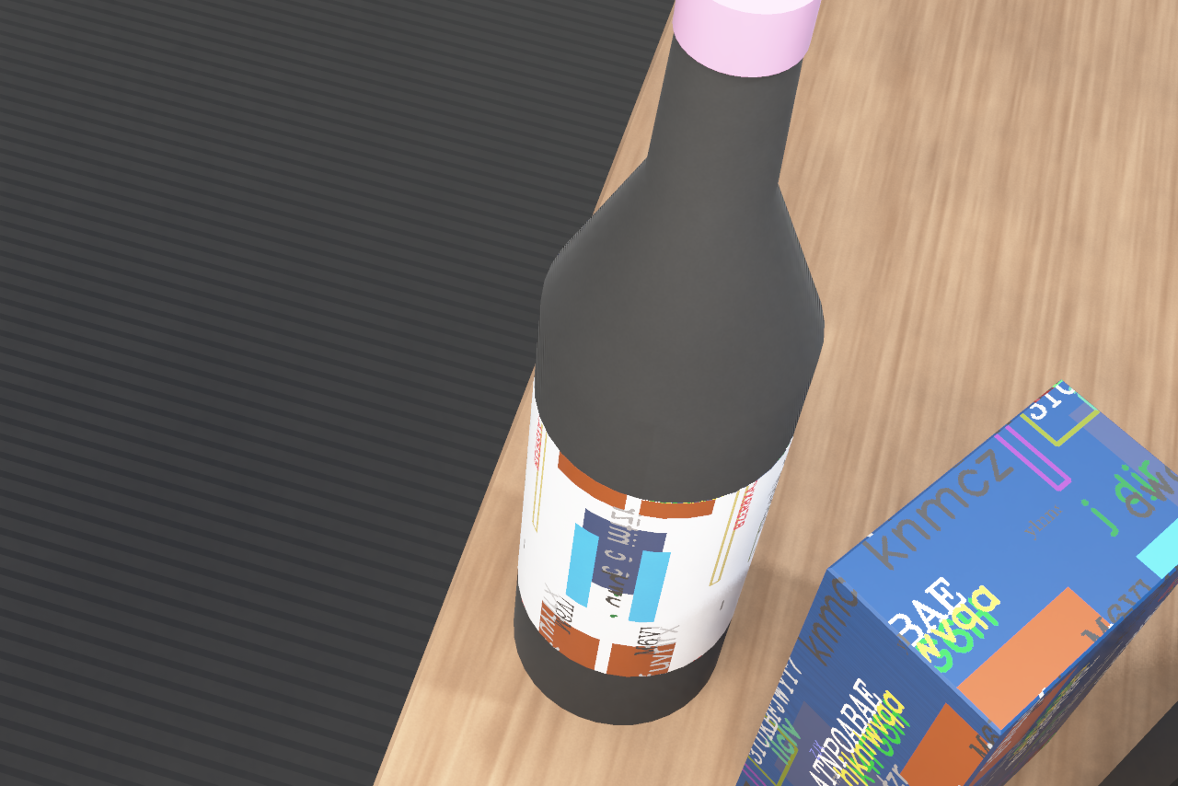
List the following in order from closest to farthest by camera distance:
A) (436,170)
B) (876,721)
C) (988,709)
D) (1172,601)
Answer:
(988,709)
(876,721)
(1172,601)
(436,170)

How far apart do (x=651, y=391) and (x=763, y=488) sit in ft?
0.216

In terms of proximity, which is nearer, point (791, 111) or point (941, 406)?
point (791, 111)

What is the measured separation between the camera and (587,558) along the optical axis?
45.5cm

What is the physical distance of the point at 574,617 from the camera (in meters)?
0.487

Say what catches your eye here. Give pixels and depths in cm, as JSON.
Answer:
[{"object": "bottle", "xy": [669, 381], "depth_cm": 38.3}]

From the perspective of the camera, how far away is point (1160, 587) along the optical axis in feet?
1.368

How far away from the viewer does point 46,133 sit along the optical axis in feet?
5.465

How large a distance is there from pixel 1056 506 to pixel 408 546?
1038 millimetres

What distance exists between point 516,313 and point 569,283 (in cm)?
118.3

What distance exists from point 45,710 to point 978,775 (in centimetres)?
104.9

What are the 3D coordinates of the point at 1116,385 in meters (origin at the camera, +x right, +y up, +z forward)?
(0.220, 0.003, 0.646)

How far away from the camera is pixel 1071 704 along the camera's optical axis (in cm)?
49.4

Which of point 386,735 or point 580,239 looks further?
point 386,735

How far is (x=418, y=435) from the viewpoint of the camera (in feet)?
4.856

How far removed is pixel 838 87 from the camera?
0.737m

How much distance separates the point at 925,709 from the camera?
0.402 m

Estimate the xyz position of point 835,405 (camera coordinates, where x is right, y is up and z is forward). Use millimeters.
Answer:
(100, -5, 629)
